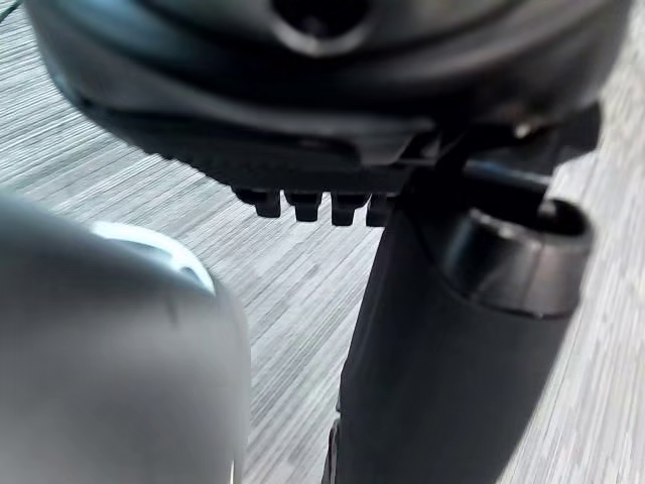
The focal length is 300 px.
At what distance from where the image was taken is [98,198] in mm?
481

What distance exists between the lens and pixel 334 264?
67.9cm

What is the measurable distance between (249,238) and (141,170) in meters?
0.212

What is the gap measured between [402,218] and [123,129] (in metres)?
0.047

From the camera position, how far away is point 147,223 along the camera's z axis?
0.507 metres

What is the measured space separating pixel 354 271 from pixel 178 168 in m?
0.412

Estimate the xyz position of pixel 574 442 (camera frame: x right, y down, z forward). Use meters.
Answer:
(0.855, 0.661, 1.061)

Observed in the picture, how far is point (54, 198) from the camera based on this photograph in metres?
0.454

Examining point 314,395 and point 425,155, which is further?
point 314,395

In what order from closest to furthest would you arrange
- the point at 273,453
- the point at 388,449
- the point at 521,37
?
the point at 521,37
the point at 388,449
the point at 273,453

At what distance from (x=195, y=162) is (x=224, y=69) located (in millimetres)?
20

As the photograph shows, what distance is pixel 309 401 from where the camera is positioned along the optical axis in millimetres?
597

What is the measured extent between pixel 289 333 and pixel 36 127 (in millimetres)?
534

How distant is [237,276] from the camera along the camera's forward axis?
0.565m

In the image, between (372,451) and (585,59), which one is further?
(372,451)

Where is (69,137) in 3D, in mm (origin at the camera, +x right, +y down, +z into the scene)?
(-428, -192, 476)

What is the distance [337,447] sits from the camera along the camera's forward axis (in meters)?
0.083

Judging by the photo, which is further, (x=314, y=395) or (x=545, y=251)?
(x=314, y=395)

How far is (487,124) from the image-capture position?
0.043 meters

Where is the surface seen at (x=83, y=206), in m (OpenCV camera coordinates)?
(-0.397, -0.081, 0.469)

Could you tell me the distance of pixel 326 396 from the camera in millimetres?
617

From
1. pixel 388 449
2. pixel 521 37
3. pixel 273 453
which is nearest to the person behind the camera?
pixel 521 37

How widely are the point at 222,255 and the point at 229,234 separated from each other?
0.143ft
